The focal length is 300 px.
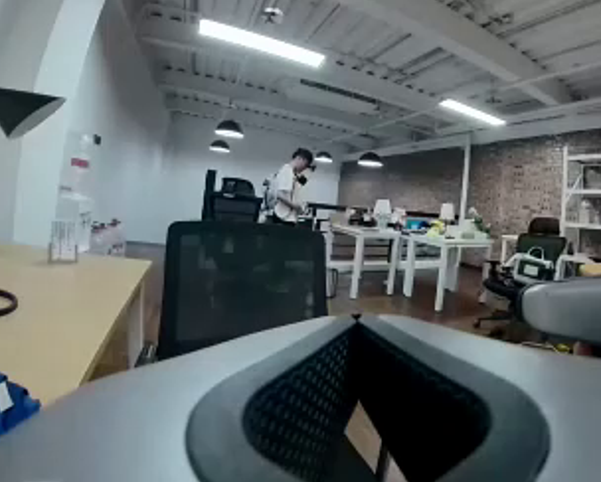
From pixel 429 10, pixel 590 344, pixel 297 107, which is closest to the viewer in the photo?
pixel 590 344

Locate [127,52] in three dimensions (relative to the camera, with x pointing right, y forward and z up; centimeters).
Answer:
(-202.2, 272.7, 197.2)

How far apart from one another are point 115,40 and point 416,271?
4.988m

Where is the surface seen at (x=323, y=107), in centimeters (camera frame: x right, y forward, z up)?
(36.3, 490.7, 235.4)

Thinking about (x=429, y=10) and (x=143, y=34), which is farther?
(x=143, y=34)

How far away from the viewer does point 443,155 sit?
528.6 centimetres

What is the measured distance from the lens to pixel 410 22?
75.62 inches

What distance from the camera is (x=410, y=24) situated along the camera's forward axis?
1.953 m

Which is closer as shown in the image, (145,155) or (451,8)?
(451,8)

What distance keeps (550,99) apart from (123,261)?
15.192 feet

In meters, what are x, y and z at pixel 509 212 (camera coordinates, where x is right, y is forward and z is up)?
(3.449, 4.234, 0.348)

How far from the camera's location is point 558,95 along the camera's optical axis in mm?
2754

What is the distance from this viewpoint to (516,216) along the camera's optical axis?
410.6 cm

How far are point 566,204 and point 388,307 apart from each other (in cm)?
272.3

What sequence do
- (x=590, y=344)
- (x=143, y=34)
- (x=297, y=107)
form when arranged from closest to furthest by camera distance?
(x=590, y=344), (x=143, y=34), (x=297, y=107)

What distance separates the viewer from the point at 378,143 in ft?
17.967

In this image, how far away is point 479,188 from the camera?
4727 mm

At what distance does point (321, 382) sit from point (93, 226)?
3344 millimetres

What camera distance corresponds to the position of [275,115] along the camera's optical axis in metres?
5.164

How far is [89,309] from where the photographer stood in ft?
2.218

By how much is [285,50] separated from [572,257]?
13.287 feet

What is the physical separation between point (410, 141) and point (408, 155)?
0.287m

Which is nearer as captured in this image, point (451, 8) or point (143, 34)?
point (451, 8)
